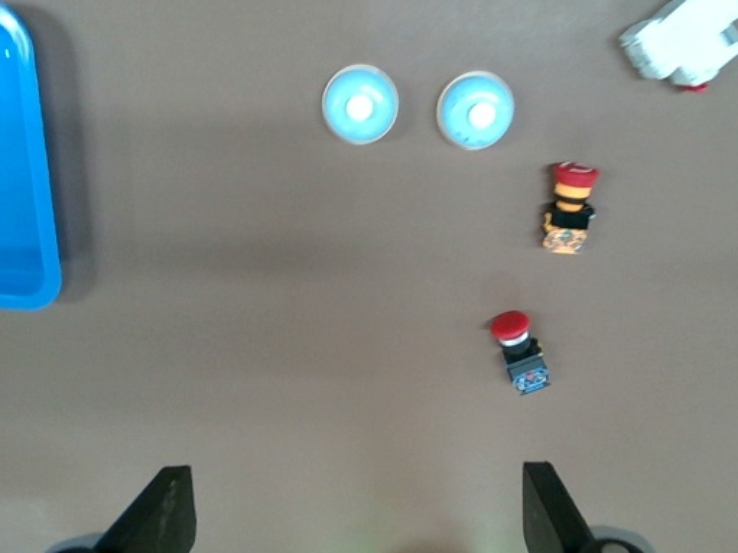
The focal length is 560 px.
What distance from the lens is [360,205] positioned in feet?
1.68

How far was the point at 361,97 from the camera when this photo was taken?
439 millimetres

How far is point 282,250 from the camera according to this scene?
0.53 meters

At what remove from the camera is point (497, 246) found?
20.50 inches

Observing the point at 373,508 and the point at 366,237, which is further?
the point at 373,508

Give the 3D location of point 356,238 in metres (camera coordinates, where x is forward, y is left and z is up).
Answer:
(0.524, 0.012, 0.035)

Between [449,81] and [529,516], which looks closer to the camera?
[529,516]

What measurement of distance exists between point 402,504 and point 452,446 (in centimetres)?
9.6

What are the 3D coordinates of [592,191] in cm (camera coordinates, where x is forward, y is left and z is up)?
(49.8, -20.4, 7.8)

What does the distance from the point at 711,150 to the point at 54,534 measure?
81.1cm

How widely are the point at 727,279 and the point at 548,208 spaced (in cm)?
19.5

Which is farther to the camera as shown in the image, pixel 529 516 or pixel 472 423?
pixel 472 423

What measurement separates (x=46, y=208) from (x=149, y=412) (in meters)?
0.23

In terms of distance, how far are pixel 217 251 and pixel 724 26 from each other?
1.529 feet

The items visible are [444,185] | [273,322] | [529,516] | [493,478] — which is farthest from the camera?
[493,478]

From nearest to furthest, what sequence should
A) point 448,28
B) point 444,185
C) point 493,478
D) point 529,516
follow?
point 529,516
point 448,28
point 444,185
point 493,478

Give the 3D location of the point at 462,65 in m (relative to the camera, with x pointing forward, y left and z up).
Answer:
(0.466, -0.079, 0.178)

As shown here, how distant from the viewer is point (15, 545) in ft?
2.21

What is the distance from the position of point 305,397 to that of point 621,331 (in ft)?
1.08

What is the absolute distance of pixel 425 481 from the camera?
620 mm

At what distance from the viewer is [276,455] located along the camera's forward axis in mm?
615

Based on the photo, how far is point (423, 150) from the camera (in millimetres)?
492

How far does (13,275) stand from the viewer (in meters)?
0.54
